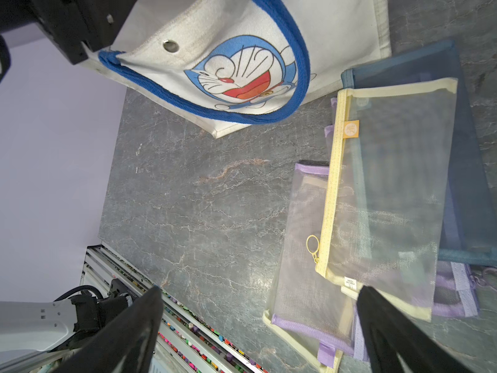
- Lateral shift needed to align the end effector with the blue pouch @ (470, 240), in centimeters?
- 21.4 centimeters to the right
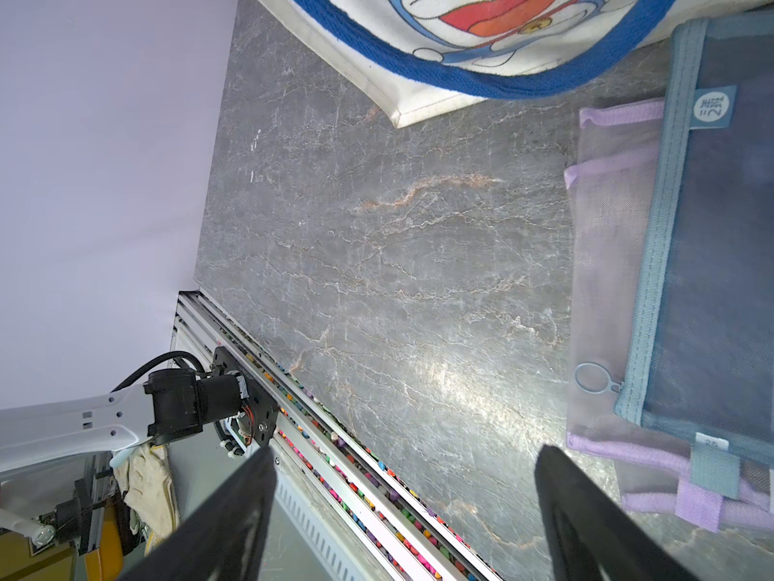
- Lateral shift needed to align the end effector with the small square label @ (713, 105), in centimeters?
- 17.8 centimeters to the right
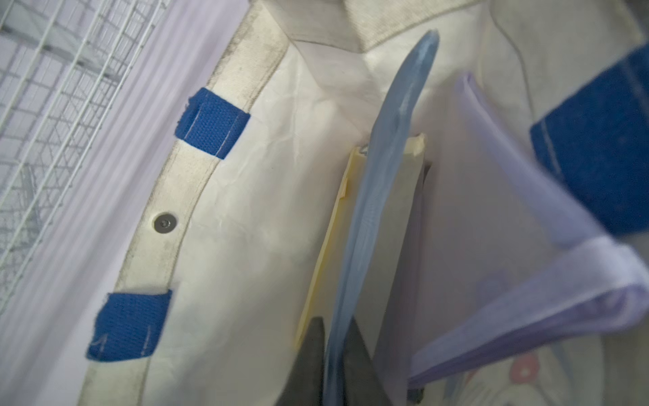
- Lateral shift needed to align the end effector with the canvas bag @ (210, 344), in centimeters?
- 9.3 centimeters to the left
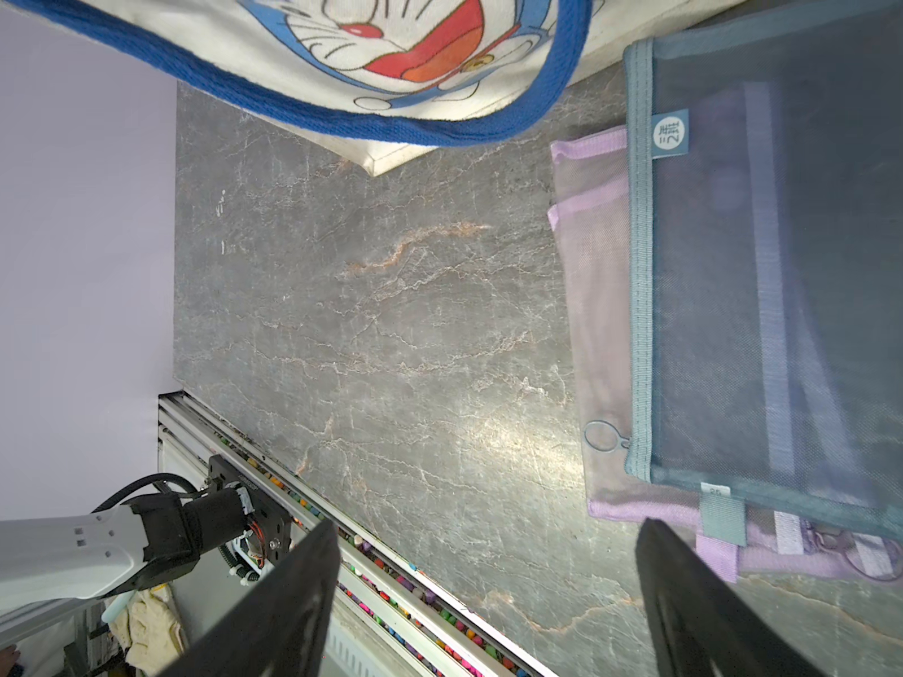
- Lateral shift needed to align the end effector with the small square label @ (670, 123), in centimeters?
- 9.6 centimeters to the right
